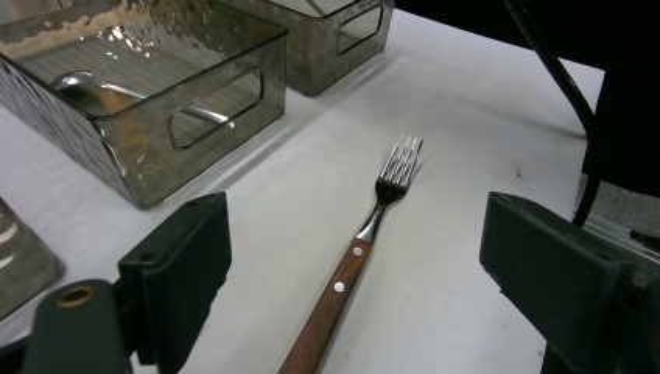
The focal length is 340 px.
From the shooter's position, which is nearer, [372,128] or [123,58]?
[372,128]

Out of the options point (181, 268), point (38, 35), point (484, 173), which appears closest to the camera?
point (181, 268)

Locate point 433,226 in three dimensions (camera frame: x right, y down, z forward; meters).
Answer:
(0.073, 0.028, 0.238)

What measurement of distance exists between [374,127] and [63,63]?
1.029 feet

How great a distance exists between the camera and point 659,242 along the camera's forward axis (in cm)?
104.2

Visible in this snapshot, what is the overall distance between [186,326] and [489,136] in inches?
12.30

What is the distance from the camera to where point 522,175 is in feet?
0.927

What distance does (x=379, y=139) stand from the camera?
0.298m

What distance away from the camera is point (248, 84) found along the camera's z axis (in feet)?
1.071

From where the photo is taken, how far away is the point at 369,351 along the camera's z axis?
7.01 inches

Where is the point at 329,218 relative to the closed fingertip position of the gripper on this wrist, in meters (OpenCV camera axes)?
(-0.010, 0.014, 0.121)

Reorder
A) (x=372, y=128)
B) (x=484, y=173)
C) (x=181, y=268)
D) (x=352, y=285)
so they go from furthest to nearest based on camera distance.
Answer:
(x=372, y=128)
(x=484, y=173)
(x=352, y=285)
(x=181, y=268)

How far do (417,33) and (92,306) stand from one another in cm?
48.4

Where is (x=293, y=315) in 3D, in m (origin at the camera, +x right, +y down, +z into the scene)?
(-0.020, 0.071, 0.187)

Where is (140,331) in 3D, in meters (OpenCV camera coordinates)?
(-0.038, 0.029, 0.067)

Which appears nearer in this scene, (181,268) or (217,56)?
(181,268)

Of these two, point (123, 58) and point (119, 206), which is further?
point (123, 58)

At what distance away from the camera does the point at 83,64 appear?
33.3 cm

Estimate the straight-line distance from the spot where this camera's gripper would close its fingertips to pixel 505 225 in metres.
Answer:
0.044

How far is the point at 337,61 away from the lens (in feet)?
1.091

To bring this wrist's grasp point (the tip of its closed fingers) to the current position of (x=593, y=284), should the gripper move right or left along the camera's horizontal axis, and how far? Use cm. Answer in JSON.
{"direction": "right", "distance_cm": 4.0}

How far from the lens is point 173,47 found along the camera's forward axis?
0.354m

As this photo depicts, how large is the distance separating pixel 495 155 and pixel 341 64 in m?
0.172

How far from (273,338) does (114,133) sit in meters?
0.137

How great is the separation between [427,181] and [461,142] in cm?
6.7

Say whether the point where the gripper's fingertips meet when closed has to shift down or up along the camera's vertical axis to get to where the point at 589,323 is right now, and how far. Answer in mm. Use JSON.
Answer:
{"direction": "down", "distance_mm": 19}

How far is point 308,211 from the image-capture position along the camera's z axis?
0.781 ft
